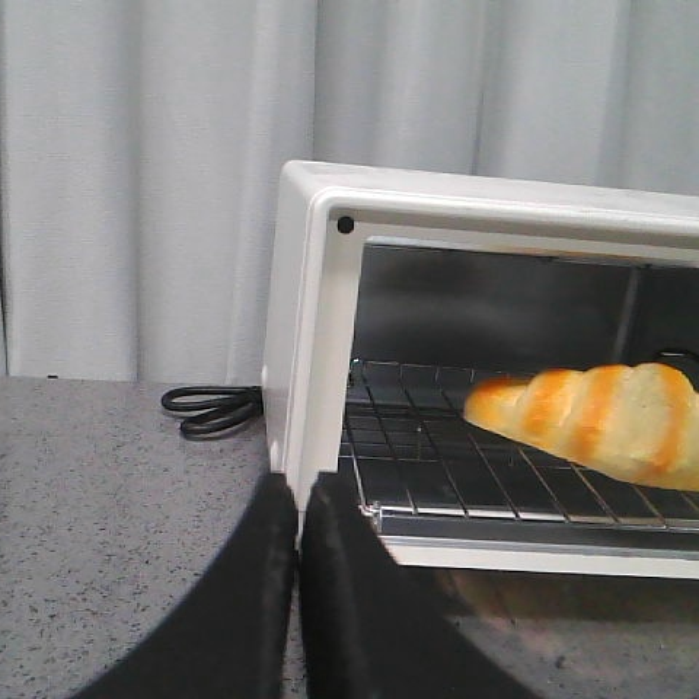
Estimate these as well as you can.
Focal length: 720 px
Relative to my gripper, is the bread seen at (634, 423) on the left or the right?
right
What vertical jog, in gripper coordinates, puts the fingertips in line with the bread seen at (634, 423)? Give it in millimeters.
down 98 mm
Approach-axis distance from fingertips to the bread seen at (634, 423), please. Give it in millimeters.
212 mm
